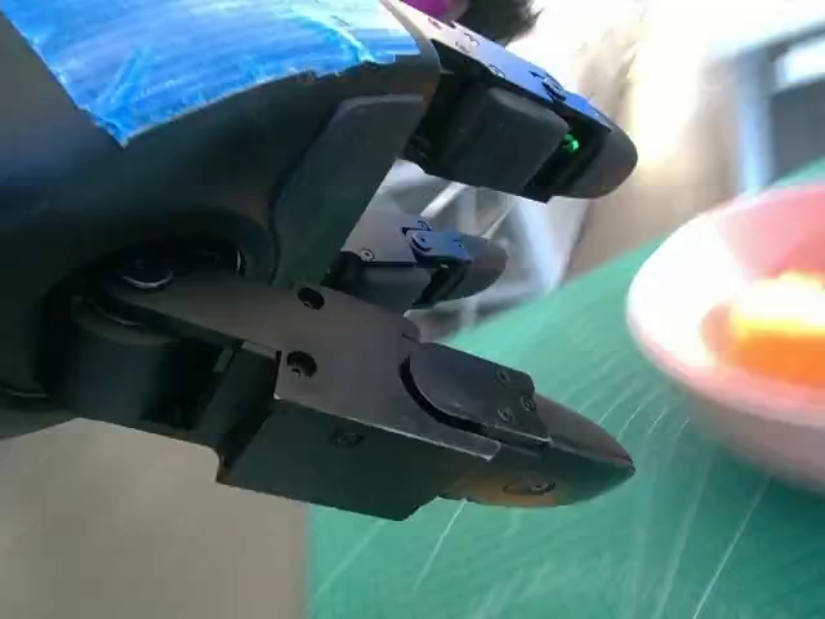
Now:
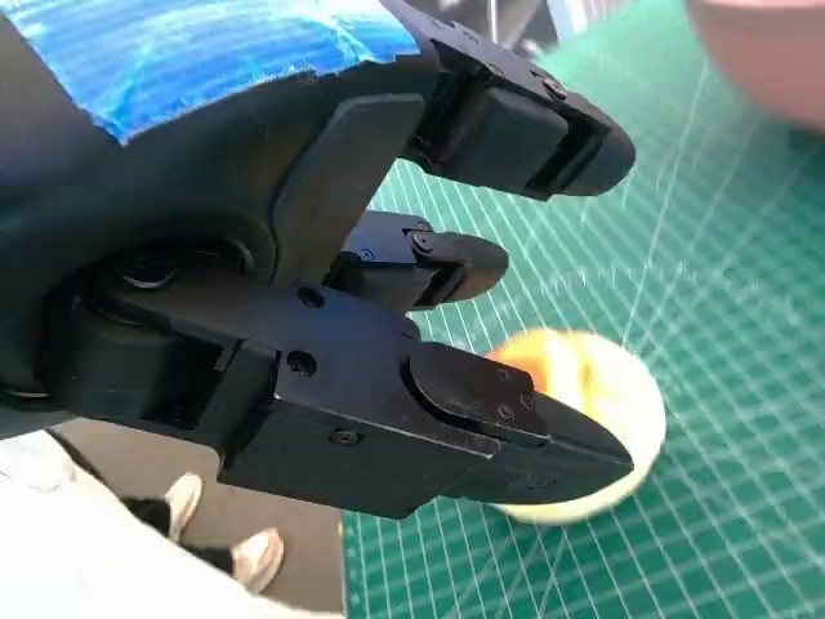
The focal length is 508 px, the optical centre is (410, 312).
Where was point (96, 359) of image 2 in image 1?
on the gripper
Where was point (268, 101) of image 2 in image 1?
on the gripper
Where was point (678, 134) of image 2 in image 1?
[663, 421]
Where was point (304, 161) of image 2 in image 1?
on the gripper
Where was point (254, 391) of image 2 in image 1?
on the gripper
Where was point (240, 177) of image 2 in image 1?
on the gripper
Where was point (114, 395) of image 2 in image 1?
on the gripper
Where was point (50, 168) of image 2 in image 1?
on the gripper
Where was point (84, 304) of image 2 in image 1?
on the gripper
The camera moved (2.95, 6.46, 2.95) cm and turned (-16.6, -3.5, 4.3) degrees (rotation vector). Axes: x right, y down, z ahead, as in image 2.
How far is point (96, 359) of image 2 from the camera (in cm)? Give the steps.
Same point in image 1: it moves with the camera, so can't triangulate
Estimated depth ≈ 5.8 cm
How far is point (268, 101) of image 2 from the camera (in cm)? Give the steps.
Same point in image 1: it moves with the camera, so can't triangulate
Estimated depth ≈ 5.6 cm
